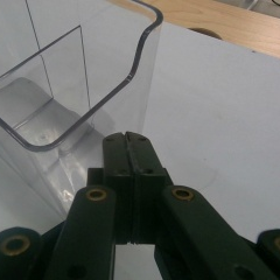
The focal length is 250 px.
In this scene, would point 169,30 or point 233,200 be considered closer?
point 233,200

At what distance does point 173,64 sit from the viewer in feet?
0.734

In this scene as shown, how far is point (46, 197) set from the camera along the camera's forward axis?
140 millimetres

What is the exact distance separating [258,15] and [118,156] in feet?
0.974

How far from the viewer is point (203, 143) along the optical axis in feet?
0.595

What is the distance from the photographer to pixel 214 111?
19.8 centimetres

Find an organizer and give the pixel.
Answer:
[29,143]

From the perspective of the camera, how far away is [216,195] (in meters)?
0.161

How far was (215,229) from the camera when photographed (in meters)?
0.062

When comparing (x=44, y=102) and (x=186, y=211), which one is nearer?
(x=186, y=211)

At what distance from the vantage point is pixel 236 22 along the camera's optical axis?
29.9 cm

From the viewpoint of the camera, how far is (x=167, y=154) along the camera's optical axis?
174 mm

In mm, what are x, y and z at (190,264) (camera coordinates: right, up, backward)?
(11, -27, -57)

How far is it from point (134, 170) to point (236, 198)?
0.332 feet

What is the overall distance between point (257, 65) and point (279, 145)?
0.079 metres

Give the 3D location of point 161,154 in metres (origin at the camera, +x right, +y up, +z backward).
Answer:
(0.014, -0.010, -0.173)

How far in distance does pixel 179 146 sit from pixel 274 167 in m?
0.060
